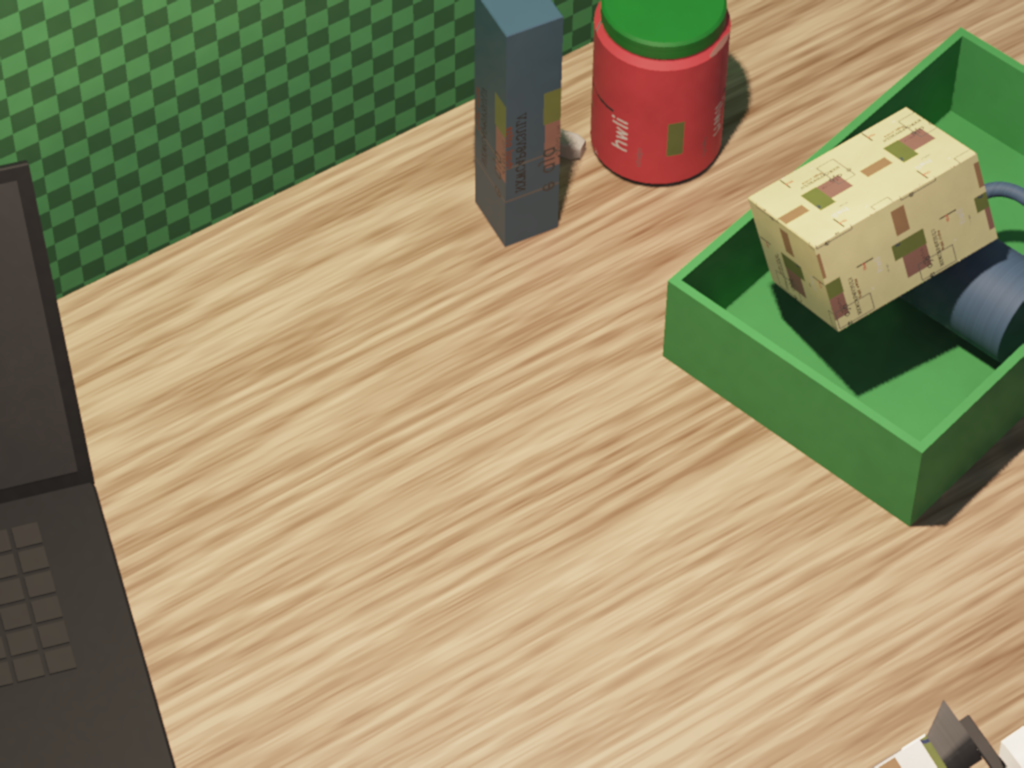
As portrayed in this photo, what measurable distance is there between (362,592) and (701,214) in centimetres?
37.5

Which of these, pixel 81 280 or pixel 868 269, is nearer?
pixel 868 269

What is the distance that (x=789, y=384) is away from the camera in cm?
203.4

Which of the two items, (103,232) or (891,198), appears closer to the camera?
(891,198)

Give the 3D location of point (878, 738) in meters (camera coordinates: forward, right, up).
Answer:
(1.940, 0.215, -0.208)

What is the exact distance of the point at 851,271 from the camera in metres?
2.015

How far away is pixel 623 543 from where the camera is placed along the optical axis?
2026 millimetres

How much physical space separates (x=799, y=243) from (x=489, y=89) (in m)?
0.227

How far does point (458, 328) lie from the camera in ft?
6.994

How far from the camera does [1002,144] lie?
223.1cm

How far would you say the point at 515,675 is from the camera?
1.966 metres

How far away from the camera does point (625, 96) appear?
2.147 m

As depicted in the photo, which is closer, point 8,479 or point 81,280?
point 8,479

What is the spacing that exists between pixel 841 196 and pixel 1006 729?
1.115 ft

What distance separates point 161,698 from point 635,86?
50.8cm

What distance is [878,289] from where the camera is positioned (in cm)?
203.1

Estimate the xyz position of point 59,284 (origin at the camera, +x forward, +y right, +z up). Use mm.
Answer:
(2306, -315, 69)

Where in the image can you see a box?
(873,218)
